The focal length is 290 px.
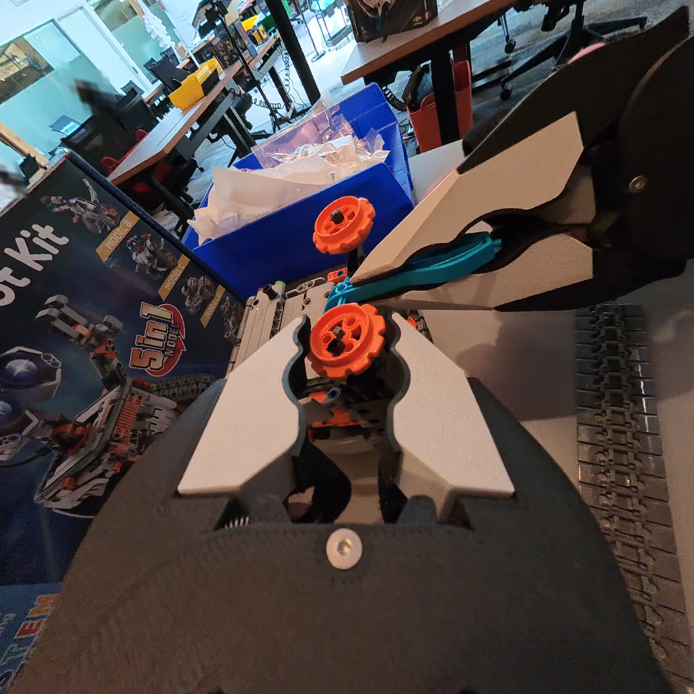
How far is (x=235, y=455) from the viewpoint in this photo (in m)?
0.069

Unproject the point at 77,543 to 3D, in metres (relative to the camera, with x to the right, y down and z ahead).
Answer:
(-0.186, 0.136, 0.201)

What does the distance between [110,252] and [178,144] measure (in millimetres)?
2109

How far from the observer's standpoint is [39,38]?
4.429 m

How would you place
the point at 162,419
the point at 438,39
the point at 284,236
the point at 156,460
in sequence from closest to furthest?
the point at 156,460 < the point at 162,419 < the point at 284,236 < the point at 438,39

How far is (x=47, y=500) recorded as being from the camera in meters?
0.189

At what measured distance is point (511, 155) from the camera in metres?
0.109

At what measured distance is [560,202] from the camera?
0.126 metres

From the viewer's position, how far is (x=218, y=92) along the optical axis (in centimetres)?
196.9

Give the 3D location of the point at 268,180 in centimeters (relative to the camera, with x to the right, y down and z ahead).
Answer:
(-7.9, -16.8, 29.3)

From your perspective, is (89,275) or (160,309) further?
(160,309)

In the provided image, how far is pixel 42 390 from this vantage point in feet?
0.615

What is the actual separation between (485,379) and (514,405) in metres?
0.027

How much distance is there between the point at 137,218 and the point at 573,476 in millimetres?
364

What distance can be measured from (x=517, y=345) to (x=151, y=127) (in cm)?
482.2

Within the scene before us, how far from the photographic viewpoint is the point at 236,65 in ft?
7.041

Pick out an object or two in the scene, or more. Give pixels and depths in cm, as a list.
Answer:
- black track strip [619, 450]: 17.3 cm
- printed kit box [112, 338]: 21.9 cm

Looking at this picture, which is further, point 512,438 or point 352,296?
point 352,296
